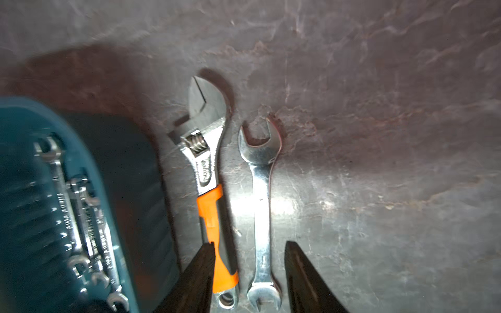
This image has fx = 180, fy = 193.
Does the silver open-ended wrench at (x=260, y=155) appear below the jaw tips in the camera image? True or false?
false

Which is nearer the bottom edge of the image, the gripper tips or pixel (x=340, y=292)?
pixel (x=340, y=292)

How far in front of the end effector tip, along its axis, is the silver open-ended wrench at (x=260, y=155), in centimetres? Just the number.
6.3

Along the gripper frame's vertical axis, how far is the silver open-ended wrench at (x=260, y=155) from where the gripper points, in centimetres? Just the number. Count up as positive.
2.4

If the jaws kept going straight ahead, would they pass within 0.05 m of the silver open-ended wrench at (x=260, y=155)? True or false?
true

